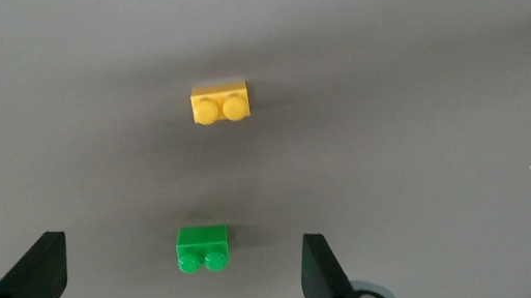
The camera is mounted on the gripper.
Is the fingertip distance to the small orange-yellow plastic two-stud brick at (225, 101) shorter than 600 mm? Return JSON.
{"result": true}

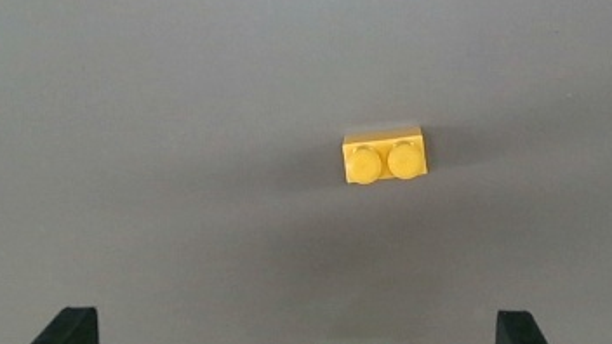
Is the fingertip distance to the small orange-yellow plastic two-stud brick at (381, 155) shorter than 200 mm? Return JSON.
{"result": false}

